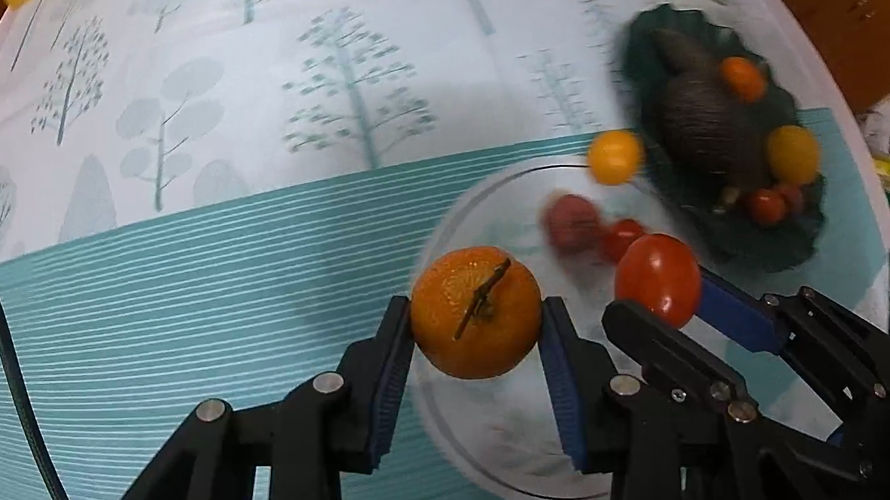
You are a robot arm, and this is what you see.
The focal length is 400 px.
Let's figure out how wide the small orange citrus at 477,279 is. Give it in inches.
roughly 1.4 inches
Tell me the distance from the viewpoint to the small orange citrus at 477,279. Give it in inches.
That's 4.1 inches.
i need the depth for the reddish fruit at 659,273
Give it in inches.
Around 5.0 inches.
